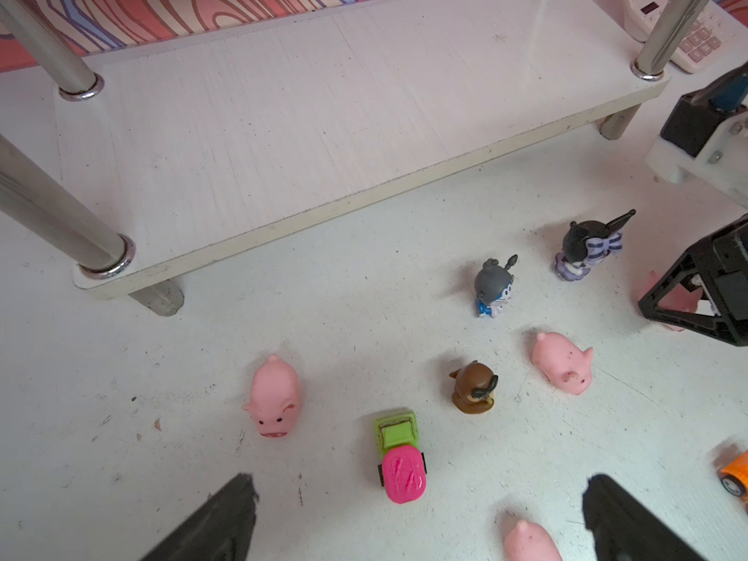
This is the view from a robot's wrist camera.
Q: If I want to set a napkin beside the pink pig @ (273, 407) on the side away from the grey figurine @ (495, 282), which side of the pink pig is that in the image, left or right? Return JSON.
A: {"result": "left"}
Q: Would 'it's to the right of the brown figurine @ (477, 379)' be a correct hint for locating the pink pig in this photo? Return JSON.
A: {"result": "no"}
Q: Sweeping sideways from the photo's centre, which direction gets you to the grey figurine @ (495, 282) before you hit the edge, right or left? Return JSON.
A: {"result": "right"}
